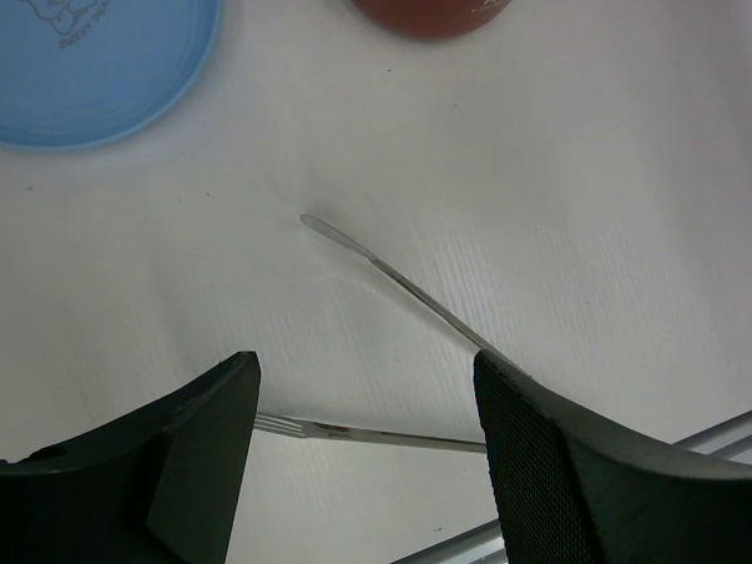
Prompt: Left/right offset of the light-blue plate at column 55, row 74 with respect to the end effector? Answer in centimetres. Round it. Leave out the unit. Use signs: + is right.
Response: -19

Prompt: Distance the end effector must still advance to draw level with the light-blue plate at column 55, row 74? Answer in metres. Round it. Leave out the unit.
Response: 0.21

